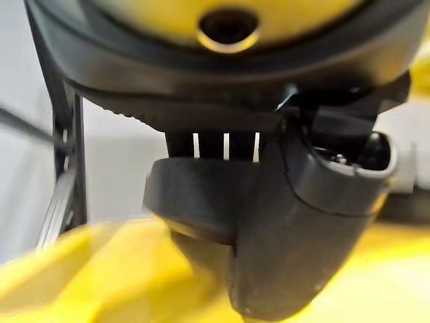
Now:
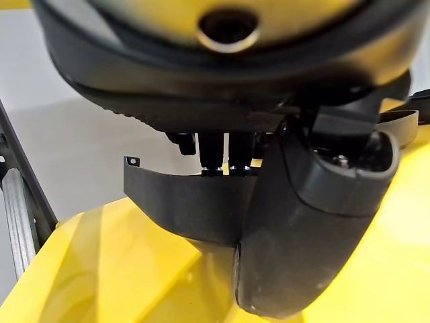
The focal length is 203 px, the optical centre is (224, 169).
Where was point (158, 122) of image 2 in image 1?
on the gripper
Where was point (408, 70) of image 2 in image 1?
on the gripper
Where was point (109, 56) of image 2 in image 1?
on the gripper
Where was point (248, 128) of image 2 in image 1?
on the gripper
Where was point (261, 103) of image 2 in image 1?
on the gripper
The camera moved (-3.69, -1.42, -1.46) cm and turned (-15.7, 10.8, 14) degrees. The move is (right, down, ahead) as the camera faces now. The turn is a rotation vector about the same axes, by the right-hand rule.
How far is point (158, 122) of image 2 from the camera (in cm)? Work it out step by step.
Match in image 1: it moves with the camera, so can't triangulate
Depth by eye ≈ 8.0 cm
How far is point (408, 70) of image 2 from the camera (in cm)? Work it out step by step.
Match in image 1: it moves with the camera, so can't triangulate
Depth by eye ≈ 5.5 cm
